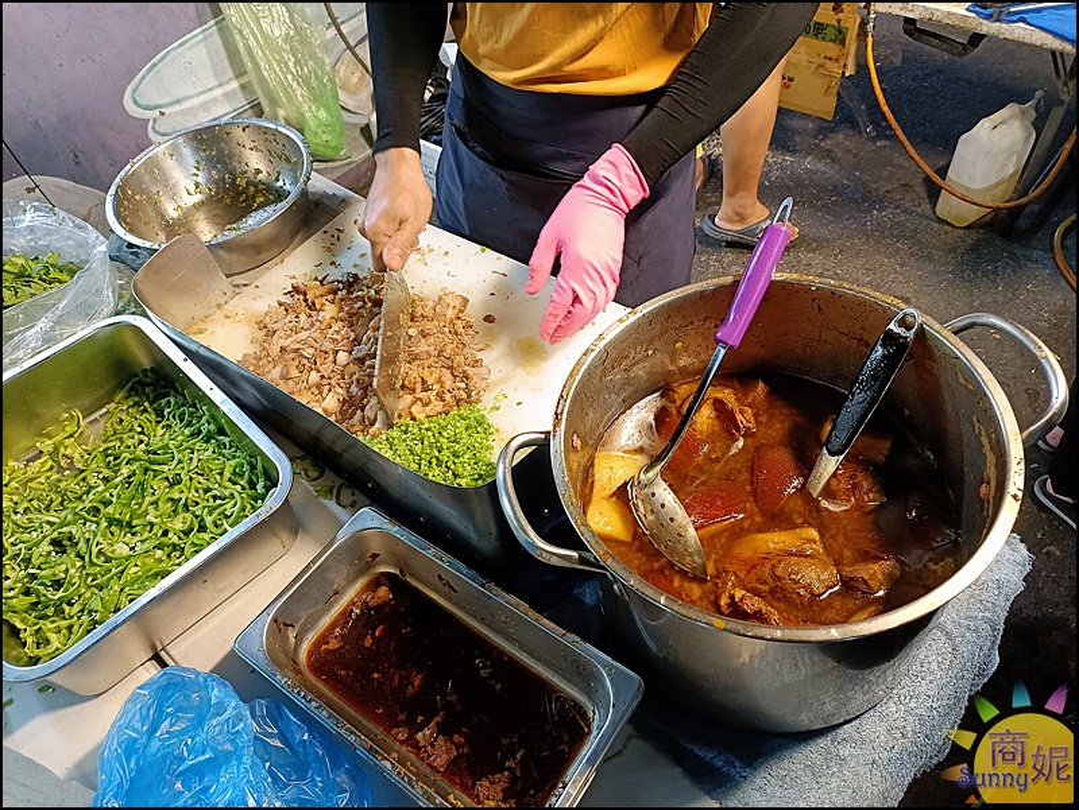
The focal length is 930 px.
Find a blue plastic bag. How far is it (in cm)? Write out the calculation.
Location: (220, 751)
Edges: (107, 735), (363, 772)
Size in the image = sqrt((363 - 107)^2 + (772 - 735)^2) = 259 px
Real size: about 19.7 cm
Depth = focal length * real size / size in the image = 930 * 19.7 / 259 = 70.7 cm
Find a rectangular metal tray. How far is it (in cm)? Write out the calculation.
Location: (457, 600)
Edges: (275, 600), (631, 709)
Size in the image = sqrt((631 - 275)^2 + (709 - 600)^2) = 372 px
Real size: about 31.1 cm
Depth = focal length * real size / size in the image = 930 * 31.1 / 372 = 77.8 cm
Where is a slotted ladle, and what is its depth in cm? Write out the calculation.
Location: (728, 334)
Edges: (656, 545), (788, 197)
Size in the image = sqrt((788 - 656)^2 + (545 - 197)^2) = 372 px
Real size: about 29.8 cm
Depth = focal length * real size / size in the image = 930 * 29.8 / 372 = 74.5 cm
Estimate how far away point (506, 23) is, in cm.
93.2
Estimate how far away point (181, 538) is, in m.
0.843
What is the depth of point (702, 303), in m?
0.800
